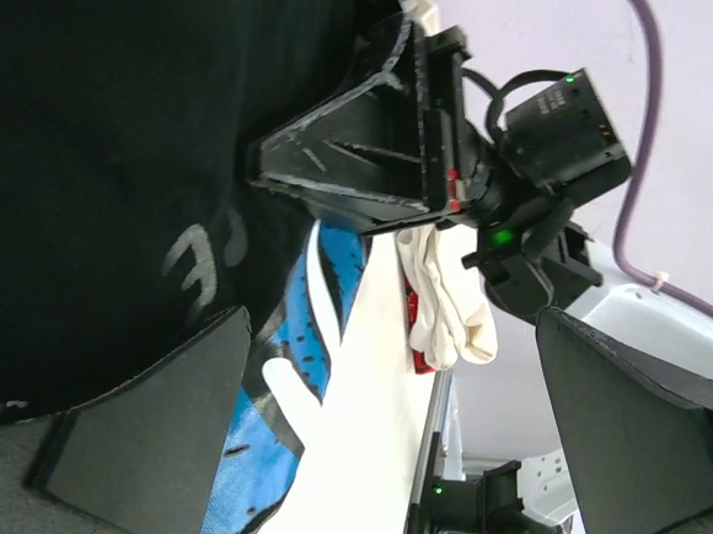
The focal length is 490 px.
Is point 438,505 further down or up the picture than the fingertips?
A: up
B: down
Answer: B
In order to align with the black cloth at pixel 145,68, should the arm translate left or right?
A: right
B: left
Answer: B
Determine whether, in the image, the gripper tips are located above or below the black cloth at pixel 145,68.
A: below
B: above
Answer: A
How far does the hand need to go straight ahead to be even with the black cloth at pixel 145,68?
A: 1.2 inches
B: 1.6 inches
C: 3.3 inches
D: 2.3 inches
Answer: B
